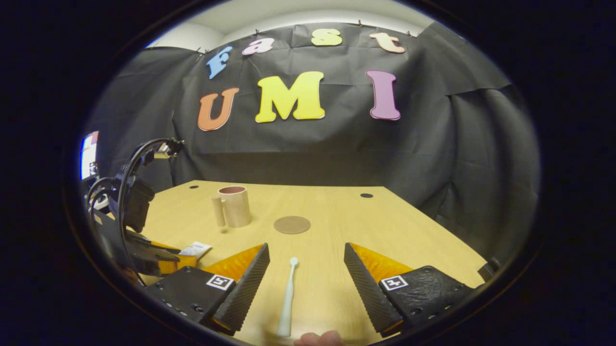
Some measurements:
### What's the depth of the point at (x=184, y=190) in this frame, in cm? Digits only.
60.8

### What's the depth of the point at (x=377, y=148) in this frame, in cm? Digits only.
63.0

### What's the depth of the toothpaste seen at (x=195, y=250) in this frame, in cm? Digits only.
20.7

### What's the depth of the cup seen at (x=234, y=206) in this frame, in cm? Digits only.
31.9

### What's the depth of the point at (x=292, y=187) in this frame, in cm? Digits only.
68.0

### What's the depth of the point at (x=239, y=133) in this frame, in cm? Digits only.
72.5

